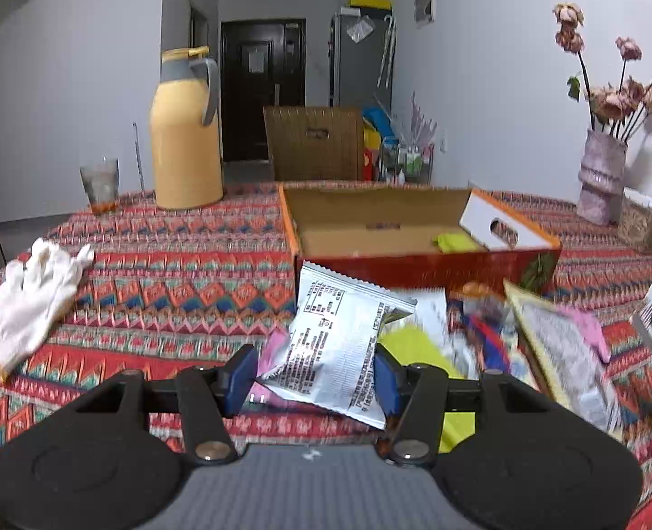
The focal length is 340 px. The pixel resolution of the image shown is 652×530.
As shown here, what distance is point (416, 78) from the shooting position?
220.1 centimetres

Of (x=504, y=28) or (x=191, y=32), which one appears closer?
(x=504, y=28)

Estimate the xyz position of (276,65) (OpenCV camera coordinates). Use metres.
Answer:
(-0.665, -2.768, 4.095)

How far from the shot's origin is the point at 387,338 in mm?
232

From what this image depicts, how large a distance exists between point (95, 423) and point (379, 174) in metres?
2.323

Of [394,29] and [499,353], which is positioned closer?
[499,353]

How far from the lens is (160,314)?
31.2cm

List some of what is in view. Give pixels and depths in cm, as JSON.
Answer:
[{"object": "open cardboard box", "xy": [409, 264], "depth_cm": 30.2}, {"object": "white snack packet", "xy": [334, 344], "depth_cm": 14.0}]

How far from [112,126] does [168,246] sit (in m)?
2.631

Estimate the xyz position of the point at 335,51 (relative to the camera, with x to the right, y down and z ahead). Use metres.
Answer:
(0.103, -1.900, 2.604)

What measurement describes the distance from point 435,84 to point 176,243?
81.28 inches

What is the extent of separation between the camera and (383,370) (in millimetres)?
120

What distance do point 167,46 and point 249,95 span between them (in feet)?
7.147

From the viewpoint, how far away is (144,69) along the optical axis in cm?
208.8

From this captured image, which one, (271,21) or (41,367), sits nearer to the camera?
(41,367)

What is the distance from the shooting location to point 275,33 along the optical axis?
151.69 inches

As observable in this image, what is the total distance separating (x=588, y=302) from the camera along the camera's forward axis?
0.353 m

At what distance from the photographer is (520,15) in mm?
943
